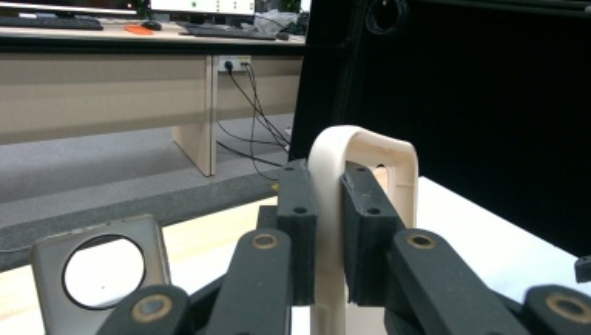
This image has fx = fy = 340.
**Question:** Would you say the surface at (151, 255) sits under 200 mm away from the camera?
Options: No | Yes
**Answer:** No

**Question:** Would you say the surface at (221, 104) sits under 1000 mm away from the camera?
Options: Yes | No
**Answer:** No

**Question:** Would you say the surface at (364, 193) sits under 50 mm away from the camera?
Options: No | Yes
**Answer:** No

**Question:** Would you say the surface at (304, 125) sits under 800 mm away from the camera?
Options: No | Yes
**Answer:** No

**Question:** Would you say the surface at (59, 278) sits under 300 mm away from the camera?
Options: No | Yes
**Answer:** Yes

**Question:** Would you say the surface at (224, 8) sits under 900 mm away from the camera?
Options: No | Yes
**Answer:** No

